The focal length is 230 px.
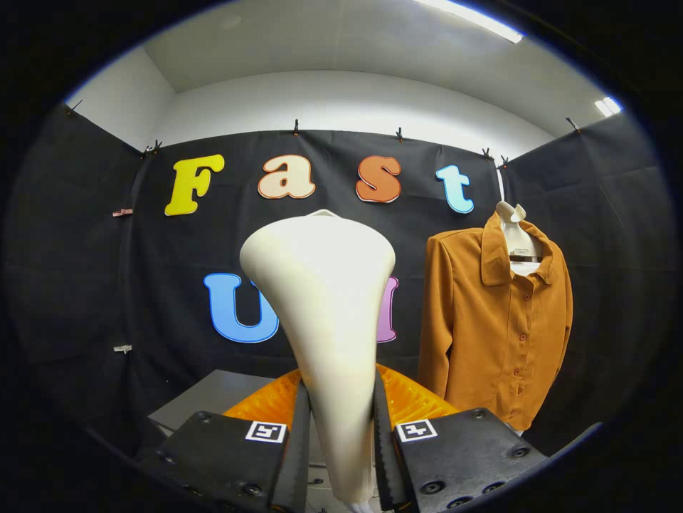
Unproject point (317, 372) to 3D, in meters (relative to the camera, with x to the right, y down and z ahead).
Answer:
(-0.012, 0.065, 0.101)

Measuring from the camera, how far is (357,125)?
3.277 ft

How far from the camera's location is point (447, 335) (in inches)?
13.89

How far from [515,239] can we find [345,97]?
3.989 feet

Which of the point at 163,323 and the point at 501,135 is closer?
the point at 163,323

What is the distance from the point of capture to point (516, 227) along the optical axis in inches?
15.89

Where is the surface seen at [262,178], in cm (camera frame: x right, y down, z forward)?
(-33.0, -37.6, 88.7)

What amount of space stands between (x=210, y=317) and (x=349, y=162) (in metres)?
0.944

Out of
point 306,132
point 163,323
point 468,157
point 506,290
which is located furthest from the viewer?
point 468,157

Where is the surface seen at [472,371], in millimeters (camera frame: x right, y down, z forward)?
(247, 245, 337)

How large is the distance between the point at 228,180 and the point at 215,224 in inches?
8.73

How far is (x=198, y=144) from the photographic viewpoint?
0.846 meters

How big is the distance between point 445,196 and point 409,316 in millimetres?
651

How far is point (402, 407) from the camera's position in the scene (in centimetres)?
8.1

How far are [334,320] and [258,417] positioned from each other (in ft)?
0.214

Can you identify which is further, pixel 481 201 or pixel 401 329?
pixel 481 201

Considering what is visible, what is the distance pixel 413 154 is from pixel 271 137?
26.83 inches

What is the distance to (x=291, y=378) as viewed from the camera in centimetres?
11.3

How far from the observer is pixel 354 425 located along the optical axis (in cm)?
8.9

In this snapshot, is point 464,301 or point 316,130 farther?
point 316,130

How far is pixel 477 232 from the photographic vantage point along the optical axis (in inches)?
15.81

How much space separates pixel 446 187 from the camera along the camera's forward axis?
997mm

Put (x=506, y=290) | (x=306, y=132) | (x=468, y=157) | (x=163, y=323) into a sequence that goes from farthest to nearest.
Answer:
(x=468, y=157)
(x=306, y=132)
(x=163, y=323)
(x=506, y=290)
